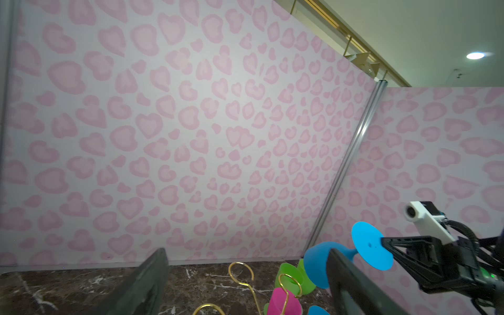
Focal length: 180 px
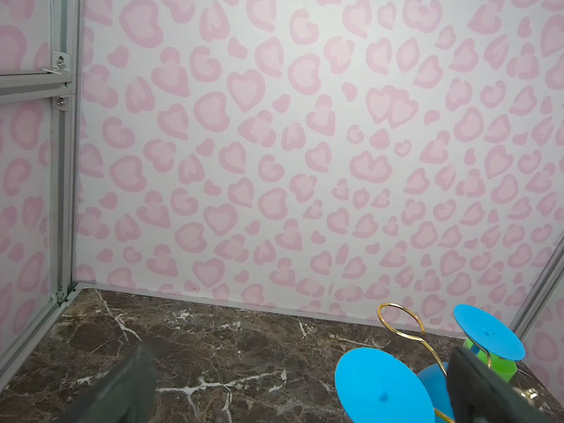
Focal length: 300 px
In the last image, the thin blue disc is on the right.
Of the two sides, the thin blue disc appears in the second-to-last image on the right.
